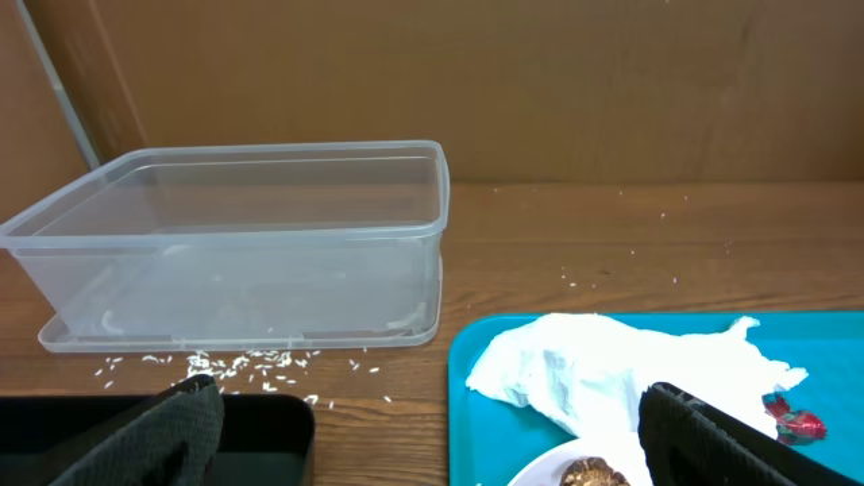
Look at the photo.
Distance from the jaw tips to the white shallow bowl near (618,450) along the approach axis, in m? It's 0.095 m.
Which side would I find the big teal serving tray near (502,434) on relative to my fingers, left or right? Going by the photo, right.
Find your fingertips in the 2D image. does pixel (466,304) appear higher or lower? In the 2D image, pixel (466,304) appears higher than the fingertips.
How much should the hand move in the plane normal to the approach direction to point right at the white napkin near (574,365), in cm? To center the white napkin near (574,365) on the tool axis, the gripper moves 8.5 cm to the right and 10.9 cm down.
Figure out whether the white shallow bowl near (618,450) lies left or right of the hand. The answer is right.
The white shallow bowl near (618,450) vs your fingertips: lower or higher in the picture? The white shallow bowl near (618,450) is lower in the picture.
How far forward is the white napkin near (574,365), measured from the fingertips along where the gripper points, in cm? About 13.4 cm, forward only.
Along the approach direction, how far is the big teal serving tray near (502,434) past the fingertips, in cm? The big teal serving tray near (502,434) is 11.9 cm ahead.
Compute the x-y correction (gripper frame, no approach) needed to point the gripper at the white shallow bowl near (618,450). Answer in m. The alignment correction needed for the white shallow bowl near (618,450) in the gripper's frame is 0.102 m to the right and 0.135 m down.
